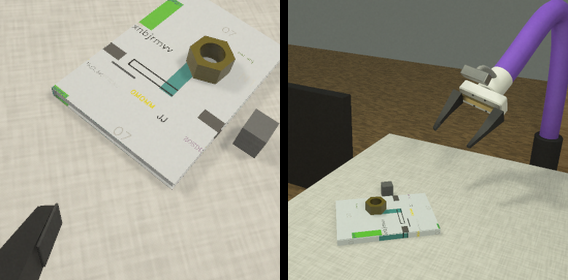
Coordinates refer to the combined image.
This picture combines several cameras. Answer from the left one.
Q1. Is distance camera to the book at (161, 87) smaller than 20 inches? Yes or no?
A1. Yes.

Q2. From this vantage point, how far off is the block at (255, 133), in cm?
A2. About 28.3 centimeters.

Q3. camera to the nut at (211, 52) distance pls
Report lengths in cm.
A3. About 33.4 centimeters.

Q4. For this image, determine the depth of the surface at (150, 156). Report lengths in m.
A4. About 0.285 meters.

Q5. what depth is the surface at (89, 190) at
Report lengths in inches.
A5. About 11.1 inches.

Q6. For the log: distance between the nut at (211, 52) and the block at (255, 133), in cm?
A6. About 10.0 centimeters.

